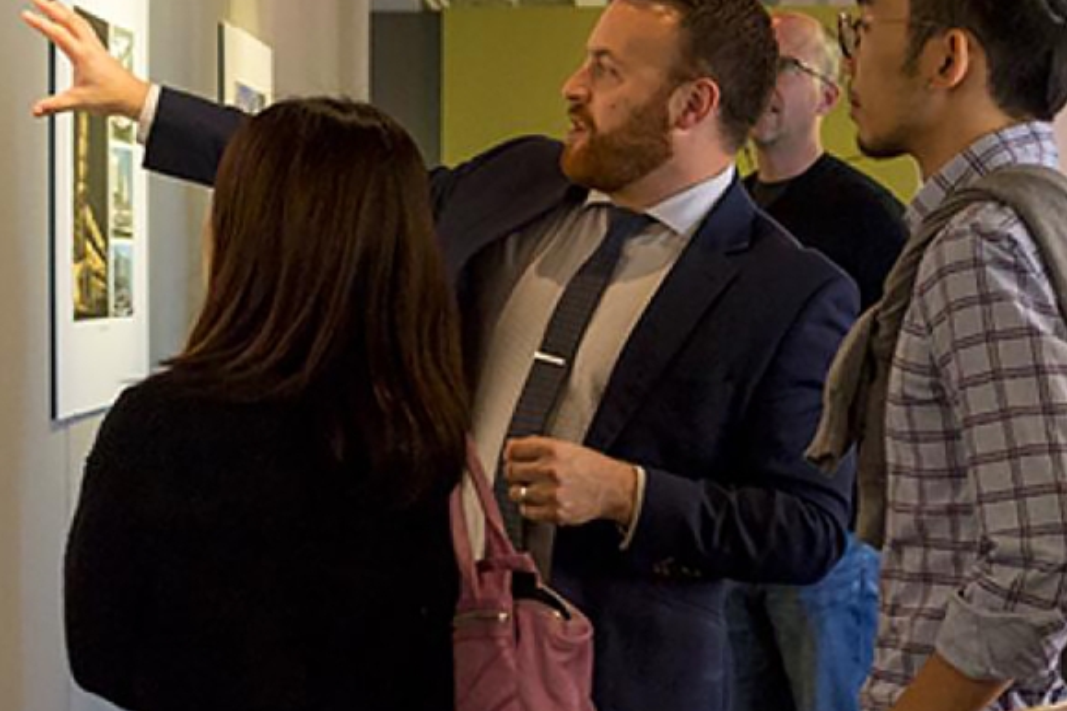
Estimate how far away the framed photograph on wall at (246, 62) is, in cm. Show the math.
Edges: (246, 30), (246, 112)
Physical size ≈ 22.1 cm
Size in the image = 112 - 30 = 82 px
Focal length ≈ 1810 px
Depth = focal length * physical size / size in the image = 1810 * 22.1 / 82 = 487.8 cm
